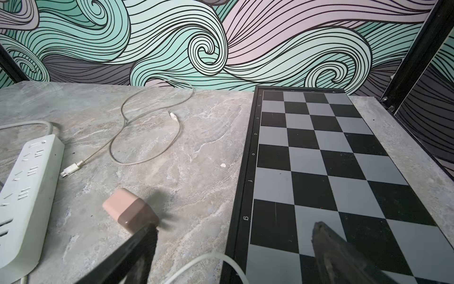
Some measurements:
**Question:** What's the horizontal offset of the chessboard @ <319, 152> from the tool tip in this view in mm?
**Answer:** Right by 111 mm.

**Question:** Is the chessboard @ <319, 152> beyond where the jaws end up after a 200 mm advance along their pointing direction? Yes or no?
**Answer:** No.

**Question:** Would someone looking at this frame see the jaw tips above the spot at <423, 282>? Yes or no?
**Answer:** Yes.

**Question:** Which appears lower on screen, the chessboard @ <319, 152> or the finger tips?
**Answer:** The finger tips.

